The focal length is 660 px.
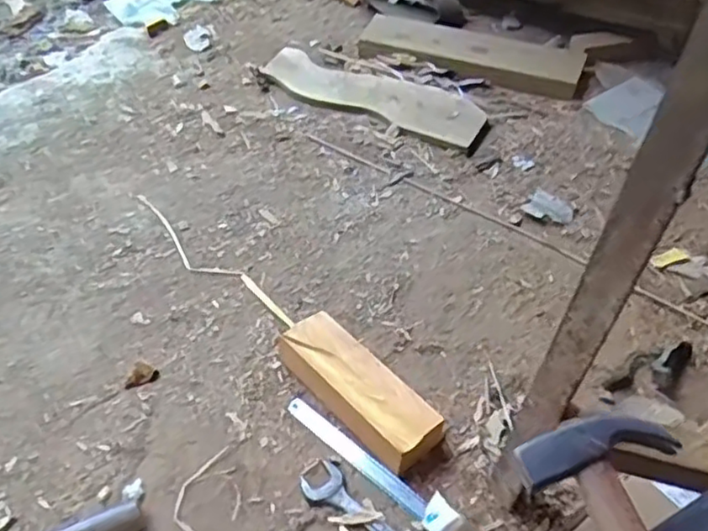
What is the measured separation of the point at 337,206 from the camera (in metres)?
1.04

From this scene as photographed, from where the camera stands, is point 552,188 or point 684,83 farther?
point 552,188

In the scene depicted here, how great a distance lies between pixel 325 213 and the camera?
40.35 inches

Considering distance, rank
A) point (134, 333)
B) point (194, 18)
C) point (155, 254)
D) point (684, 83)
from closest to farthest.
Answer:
point (684, 83), point (134, 333), point (155, 254), point (194, 18)

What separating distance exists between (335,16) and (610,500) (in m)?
1.31

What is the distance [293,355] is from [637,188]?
1.622ft

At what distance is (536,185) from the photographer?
109.3 centimetres

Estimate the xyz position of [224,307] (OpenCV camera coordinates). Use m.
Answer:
(-0.175, 0.057, 0.893)

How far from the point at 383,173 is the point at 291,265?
0.26 meters

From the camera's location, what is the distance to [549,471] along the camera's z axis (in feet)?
1.24

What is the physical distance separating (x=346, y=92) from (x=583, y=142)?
0.43 m

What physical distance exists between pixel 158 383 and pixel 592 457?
0.57 metres

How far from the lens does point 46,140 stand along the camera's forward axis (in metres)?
1.17

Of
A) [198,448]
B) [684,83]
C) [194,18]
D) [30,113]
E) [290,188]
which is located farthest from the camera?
[194,18]

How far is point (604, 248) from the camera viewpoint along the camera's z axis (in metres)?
0.43

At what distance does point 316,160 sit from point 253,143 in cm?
12.1

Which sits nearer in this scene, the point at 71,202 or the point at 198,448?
the point at 198,448

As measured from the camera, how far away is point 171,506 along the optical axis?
2.295 feet

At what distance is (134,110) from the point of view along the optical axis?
1226 mm

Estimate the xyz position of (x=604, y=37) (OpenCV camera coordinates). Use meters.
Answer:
(0.507, -0.462, 1.344)

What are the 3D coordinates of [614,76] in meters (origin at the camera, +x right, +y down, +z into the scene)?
(0.492, -0.358, 1.256)

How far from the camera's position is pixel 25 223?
1.01 meters

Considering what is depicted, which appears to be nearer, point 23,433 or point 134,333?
point 23,433
